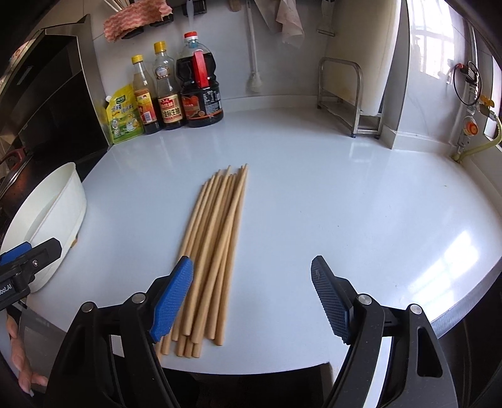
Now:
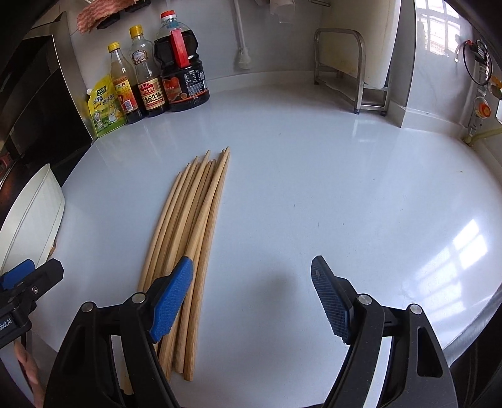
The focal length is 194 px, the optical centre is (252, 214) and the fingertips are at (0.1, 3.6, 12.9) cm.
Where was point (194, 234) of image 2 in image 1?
[224, 234]
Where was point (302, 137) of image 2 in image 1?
[306, 157]
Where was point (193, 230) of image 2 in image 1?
[222, 231]
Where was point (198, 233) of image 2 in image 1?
[227, 233]
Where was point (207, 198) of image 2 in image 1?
[232, 206]
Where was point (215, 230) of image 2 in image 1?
[238, 232]
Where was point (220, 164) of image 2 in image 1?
[241, 178]
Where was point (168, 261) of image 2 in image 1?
[199, 261]
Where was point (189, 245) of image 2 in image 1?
[218, 246]
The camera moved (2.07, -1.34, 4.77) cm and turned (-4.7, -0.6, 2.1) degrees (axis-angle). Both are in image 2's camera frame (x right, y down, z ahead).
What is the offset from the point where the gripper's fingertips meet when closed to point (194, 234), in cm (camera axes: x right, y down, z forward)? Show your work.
Match in image 1: (224, 234)
Lens distortion: small
Corrected for the turn = (224, 234) rotated by (4.7, 0.6, -2.1) degrees = (227, 219)
Disparity in x = 227 - 194 = 33 px
Pixels from centre = 227 - 252 = -25 px
Depth = (focal length × move right - pixels from centre × move ahead) / disparity = (194 × 2.07 - (-25) × 4.77) / 33 = (401.58 - (-119.25)) / 33 = 520.83 / 33 = 15.8 cm
Right of the camera = (x - centre x) × depth / focal length = (194 - 252) × 15.8 / 194 = -4.7 cm
Down from the camera = (y - centre y) × depth / focal length = (234 - 214) × 15.8 / 194 = 1.6 cm
Offset = (right, down, depth) - fingertips = (-4.7, 1.6, 15.8) - (0.1, 3.6, 12.9) = (-4.8, -2.0, 2.9) cm
Would closing now pinch that exact spot? no
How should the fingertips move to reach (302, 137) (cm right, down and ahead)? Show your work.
Match in image 1: (306, 157)
Lens distortion: small
Corrected for the turn = (306, 157) rotated by (4.7, 0.6, -2.1) degrees = (307, 137)
Disparity in x = 307 - 302 = 5 px, too small to triangulate
Estimated depth ≈ 24.3 cm
Right of the camera ≈ 6.9 cm
Down from the camera ≈ -10.5 cm
Offset = (right, down, depth) - fingertips = (6.9, -10.5, 24.3) - (0.1, 3.6, 12.9) = (6.8, -14.1, 11.4) cm
Would closing now pinch that exact spot? no
